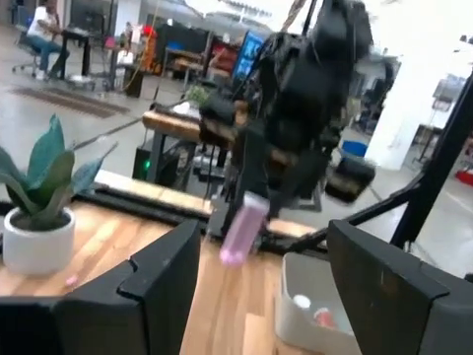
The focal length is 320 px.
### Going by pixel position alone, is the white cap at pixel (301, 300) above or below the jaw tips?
The white cap at pixel (301, 300) appears below the jaw tips in the picture.

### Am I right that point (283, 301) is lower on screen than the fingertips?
Yes.

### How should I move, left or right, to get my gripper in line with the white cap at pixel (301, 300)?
Should be right.

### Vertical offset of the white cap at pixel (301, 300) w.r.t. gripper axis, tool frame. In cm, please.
28.2 cm down relative to the gripper axis.

